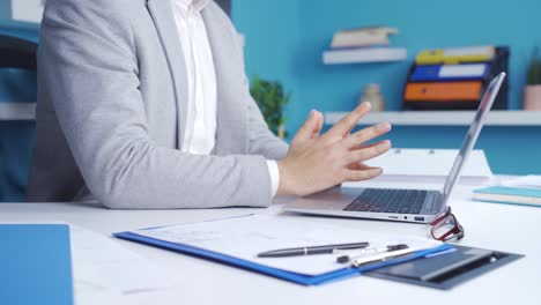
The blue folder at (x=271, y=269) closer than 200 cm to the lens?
Yes
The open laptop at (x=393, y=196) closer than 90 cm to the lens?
No
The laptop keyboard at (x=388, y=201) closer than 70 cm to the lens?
No
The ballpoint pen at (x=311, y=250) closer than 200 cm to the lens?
Yes
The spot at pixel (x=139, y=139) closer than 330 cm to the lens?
Yes
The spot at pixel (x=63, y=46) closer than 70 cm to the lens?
No
